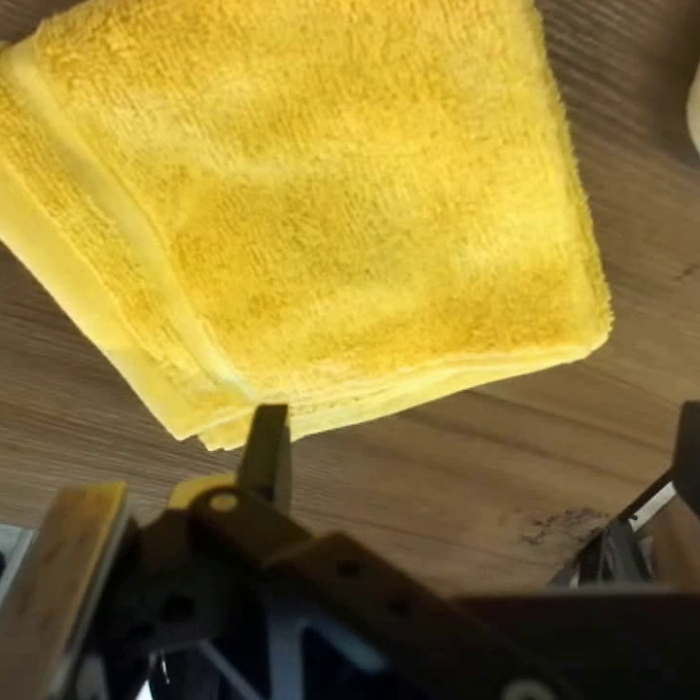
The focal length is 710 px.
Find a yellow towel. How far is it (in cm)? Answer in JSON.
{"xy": [328, 185], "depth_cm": 20.8}
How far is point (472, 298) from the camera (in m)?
0.228
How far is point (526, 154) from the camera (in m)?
0.197
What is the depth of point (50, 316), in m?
0.254
